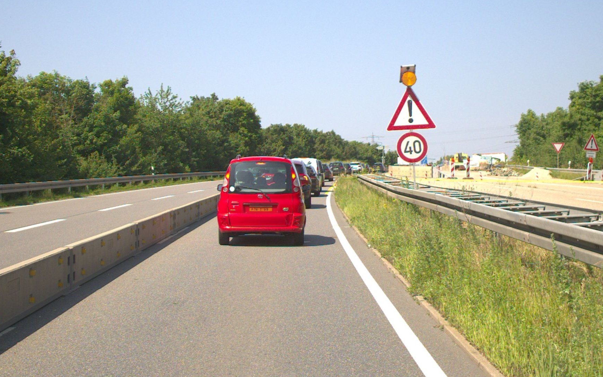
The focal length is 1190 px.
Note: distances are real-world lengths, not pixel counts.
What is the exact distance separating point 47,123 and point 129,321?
46005mm

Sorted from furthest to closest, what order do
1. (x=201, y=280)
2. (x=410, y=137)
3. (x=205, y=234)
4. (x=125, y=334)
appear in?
(x=410, y=137)
(x=205, y=234)
(x=201, y=280)
(x=125, y=334)

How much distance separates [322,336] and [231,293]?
3613mm

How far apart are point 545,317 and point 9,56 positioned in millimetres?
48875

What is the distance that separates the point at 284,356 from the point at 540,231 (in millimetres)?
3971

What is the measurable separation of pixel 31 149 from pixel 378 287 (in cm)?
3844

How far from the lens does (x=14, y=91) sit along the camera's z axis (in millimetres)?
51178

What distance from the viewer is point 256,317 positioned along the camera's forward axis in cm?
1198

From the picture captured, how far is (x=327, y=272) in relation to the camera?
1698 cm

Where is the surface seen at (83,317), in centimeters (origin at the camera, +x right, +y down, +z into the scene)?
(-217, 128, 1185)

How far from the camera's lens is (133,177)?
223 ft

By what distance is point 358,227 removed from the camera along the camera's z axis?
94.0 feet

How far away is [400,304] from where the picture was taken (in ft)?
43.3

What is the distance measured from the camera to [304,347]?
9.99 meters

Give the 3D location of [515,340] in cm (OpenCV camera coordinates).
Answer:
(165, 117, 921)

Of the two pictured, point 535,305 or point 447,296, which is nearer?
point 535,305

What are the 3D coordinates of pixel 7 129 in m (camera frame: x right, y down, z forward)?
(-12.83, -2.55, 52.00)

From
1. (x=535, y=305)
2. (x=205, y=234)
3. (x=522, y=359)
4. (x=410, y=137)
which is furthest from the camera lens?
(x=410, y=137)

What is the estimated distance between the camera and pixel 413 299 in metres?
13.6

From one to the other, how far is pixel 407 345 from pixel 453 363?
863mm

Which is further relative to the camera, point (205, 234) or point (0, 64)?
point (0, 64)

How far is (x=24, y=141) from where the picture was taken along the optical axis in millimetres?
51275
